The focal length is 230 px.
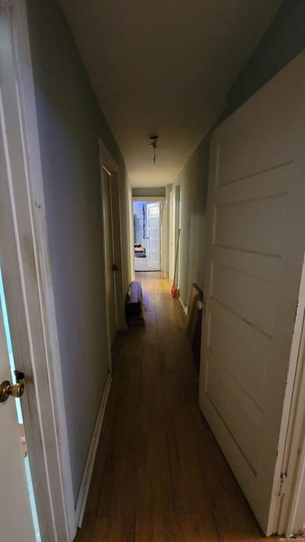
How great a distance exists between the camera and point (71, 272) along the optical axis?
1.10m

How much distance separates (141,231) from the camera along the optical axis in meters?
10.9

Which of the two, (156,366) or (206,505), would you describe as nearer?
(206,505)

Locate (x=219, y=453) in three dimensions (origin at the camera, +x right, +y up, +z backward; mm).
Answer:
(427, -1161, -1467)

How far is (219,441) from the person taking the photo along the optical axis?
1489 millimetres

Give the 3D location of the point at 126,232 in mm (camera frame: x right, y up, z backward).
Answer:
(-426, 617, -3728)

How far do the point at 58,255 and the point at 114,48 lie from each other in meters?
1.14

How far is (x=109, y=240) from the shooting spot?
109 inches

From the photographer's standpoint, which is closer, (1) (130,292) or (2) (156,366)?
(2) (156,366)

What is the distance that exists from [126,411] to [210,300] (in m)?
1.09

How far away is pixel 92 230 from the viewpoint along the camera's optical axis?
1551mm

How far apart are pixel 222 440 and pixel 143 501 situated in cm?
56

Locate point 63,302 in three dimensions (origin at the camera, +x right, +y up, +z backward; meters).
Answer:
(-0.39, -0.14, -1.01)

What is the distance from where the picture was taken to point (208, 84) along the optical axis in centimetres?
154

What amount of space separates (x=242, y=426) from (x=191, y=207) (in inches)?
107

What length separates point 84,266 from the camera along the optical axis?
4.43 feet

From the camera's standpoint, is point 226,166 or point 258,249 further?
point 226,166

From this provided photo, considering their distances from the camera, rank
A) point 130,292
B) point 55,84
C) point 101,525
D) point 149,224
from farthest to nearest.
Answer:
point 149,224 > point 130,292 > point 101,525 > point 55,84

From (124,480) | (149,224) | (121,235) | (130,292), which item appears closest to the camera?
(124,480)

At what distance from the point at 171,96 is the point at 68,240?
54.5 inches

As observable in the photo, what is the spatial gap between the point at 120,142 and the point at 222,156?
176 centimetres

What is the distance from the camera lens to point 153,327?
325 centimetres

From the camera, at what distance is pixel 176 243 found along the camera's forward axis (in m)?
4.90
